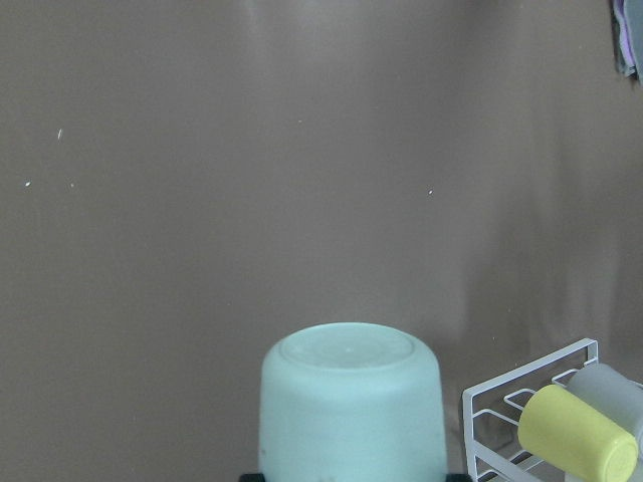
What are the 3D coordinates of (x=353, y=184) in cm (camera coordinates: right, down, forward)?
(3.1, -5.9, 46.3)

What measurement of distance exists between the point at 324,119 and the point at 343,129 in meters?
0.022

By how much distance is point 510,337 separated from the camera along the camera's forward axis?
0.573 meters

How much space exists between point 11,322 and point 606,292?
2.308 ft

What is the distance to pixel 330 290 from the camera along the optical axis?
456 mm

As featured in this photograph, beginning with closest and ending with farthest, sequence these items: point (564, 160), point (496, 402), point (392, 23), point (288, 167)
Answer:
point (288, 167)
point (392, 23)
point (496, 402)
point (564, 160)

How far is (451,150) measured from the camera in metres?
0.517

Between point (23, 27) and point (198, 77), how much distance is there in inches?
4.95

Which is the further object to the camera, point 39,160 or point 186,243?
point 186,243

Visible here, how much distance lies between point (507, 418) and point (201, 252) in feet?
1.387

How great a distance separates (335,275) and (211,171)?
154mm

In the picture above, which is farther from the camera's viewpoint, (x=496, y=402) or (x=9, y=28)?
(x=496, y=402)

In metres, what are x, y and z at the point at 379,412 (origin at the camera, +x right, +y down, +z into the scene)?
(0.021, 0.061, 0.168)

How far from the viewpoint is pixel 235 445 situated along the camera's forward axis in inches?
16.52

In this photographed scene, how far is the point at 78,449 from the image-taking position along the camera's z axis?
0.362m

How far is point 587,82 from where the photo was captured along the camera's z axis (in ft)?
2.022

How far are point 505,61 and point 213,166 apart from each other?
37.2cm

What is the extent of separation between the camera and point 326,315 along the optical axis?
1.495 feet

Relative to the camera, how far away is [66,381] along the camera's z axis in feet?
1.169

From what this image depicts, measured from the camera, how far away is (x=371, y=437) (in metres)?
0.161

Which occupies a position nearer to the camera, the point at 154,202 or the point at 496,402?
the point at 154,202

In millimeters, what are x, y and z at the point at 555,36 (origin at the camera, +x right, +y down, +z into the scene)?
(292, -260, 583)

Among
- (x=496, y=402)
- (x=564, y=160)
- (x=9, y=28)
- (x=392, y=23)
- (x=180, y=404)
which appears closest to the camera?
(x=9, y=28)
